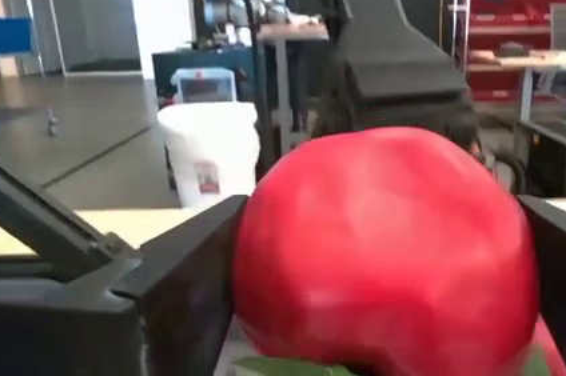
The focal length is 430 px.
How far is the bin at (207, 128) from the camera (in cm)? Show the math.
Real span ≈ 43.6 cm
Edges: (169, 162), (258, 138)
Apparent span = √((258 - 169)² + (162 - 138)²) = 92 px
Depth = focal length · real span / apparent span = 430 · 43.6 / 92 = 203.8 cm
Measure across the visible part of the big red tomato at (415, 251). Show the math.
Real span ≈ 5.8 cm
Edges: (236, 251), (533, 251)
Apparent span = 533 - 236 = 297 px
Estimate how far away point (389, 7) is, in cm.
25.4
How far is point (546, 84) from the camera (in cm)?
324.8
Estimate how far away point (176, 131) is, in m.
1.98
